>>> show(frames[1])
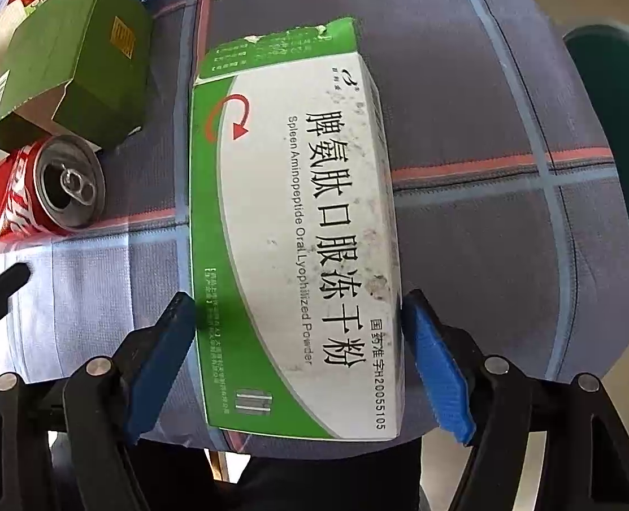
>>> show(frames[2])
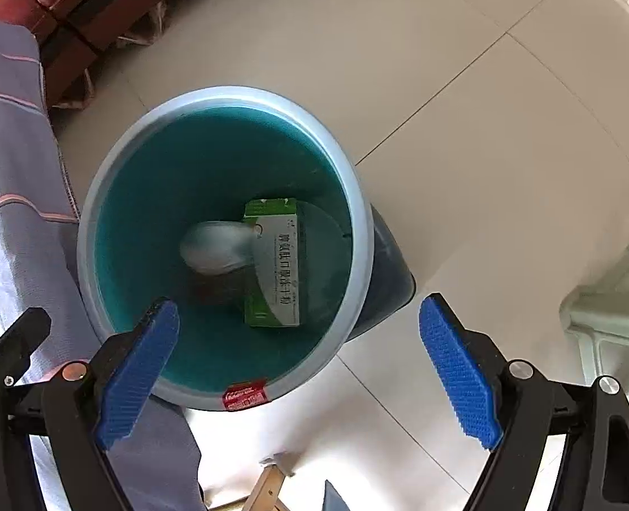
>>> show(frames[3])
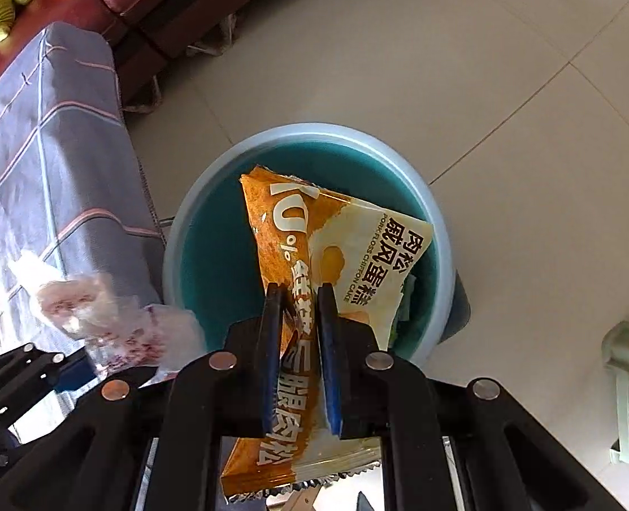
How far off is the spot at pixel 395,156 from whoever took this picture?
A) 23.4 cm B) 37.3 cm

A) 23.4 cm

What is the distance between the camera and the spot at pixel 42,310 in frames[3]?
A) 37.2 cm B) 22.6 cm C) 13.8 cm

C) 13.8 cm

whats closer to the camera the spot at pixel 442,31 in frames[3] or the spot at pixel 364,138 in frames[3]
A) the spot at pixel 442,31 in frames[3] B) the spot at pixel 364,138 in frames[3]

B) the spot at pixel 364,138 in frames[3]

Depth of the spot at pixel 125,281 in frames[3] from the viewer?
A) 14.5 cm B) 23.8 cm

B) 23.8 cm

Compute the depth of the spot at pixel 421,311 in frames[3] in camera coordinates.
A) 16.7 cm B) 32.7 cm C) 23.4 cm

C) 23.4 cm

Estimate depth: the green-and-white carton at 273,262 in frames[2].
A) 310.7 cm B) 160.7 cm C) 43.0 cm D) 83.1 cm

C) 43.0 cm

